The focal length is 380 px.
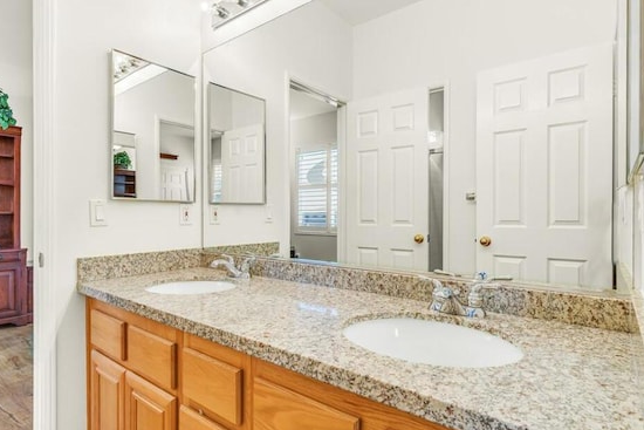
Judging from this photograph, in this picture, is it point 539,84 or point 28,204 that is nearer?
point 539,84

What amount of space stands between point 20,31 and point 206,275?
11.1 ft

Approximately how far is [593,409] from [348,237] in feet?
3.37

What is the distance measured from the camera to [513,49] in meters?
1.13

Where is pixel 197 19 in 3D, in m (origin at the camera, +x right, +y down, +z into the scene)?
(-0.69, -1.09, 2.13)

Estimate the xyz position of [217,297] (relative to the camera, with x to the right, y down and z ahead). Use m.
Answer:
(-0.38, 0.30, 1.40)

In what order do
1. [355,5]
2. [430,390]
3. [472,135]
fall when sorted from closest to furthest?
1. [430,390]
2. [472,135]
3. [355,5]

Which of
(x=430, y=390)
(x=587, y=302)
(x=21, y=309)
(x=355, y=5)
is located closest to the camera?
(x=430, y=390)

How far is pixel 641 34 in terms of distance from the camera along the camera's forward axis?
22.6 inches

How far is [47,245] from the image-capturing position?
1594 millimetres

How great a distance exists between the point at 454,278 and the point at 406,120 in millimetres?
572

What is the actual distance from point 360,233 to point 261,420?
0.77 meters

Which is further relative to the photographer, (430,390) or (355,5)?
(355,5)

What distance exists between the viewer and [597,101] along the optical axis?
3.30ft

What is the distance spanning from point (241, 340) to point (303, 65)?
1.28 metres

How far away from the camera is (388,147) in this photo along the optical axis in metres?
1.41

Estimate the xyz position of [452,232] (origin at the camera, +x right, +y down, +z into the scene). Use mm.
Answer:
(433, 58, 1254)

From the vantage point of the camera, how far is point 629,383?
25.6 inches

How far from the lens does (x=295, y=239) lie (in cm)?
174

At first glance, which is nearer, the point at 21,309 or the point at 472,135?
the point at 472,135

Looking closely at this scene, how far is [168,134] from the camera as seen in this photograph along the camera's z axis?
2.02 m

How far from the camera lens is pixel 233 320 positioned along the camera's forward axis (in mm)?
1075

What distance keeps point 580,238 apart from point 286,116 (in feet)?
4.17
